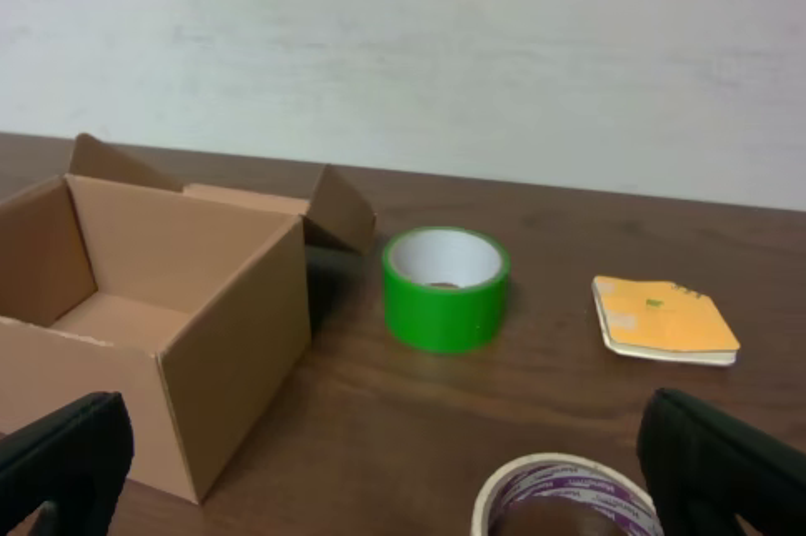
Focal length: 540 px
Sorting detections by x descending, would the yellow spiral notepad come before or after an object sitting exactly at the image centre?
=> before
Should a centred tool travel towards or away from the right side of the frame to grab the box near (115, 283)?
=> away from
After a horizontal flip of the image, would the yellow spiral notepad sit on the left side of the green tape roll?
=> yes
